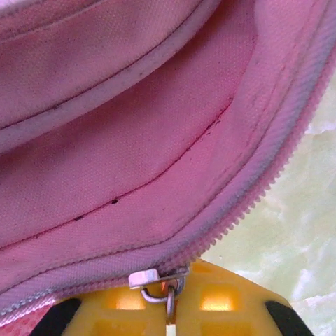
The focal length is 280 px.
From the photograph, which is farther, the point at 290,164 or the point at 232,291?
the point at 290,164

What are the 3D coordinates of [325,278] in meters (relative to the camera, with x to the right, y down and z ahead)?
(0.106, 0.074, 0.182)

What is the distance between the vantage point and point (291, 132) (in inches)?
3.11

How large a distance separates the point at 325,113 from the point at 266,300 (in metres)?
0.116

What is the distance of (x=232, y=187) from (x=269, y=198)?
83 mm

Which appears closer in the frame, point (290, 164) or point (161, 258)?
point (161, 258)

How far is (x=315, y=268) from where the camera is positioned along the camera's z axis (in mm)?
178

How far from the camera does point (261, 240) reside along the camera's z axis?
0.162 meters

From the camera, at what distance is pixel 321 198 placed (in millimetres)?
161

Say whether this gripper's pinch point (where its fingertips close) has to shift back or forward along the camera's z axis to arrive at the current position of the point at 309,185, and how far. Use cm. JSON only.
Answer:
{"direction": "forward", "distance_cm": 6.1}

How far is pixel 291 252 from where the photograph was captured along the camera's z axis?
0.169m

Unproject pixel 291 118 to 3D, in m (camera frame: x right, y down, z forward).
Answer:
(0.036, -0.014, 0.079)

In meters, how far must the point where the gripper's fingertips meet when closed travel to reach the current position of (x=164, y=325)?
0.039

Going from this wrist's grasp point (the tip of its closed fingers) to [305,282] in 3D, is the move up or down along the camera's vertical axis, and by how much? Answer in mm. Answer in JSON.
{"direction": "down", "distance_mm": 46}

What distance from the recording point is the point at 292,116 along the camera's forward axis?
79 mm

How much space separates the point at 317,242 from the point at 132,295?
0.146m

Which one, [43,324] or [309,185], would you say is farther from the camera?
[309,185]

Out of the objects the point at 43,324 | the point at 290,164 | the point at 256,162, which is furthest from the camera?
the point at 290,164

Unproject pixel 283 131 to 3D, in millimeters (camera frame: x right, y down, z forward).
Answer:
(33, -10, 79)

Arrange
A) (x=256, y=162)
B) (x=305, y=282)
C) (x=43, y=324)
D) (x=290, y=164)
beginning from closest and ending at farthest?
(x=43, y=324)
(x=256, y=162)
(x=290, y=164)
(x=305, y=282)

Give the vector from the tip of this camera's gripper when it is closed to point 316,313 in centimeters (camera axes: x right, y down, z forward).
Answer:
(10.4, 7.3, 9.7)

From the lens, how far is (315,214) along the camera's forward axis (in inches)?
6.44

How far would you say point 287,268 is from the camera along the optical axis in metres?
0.173

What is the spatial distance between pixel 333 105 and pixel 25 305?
6.30 inches

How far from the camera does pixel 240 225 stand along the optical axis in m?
0.156

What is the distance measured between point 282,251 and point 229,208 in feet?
0.360

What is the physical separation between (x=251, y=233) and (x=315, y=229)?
0.043 meters
